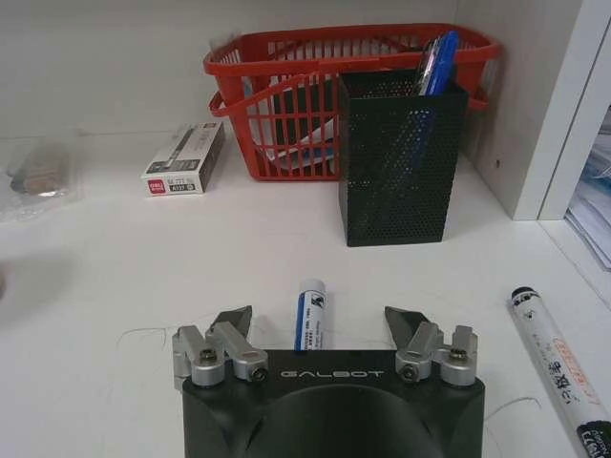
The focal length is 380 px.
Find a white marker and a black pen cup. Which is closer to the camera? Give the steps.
White marker: at (558, 366), depth ≈ 17.5 cm
Black pen cup: at (396, 156), depth ≈ 24.0 cm
Comparison: 17.5 < 24.0
Closer: white marker
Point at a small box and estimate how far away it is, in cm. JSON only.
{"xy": [182, 156], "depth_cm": 38.3}
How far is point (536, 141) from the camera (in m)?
0.259
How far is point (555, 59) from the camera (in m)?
0.236
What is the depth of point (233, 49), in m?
0.395
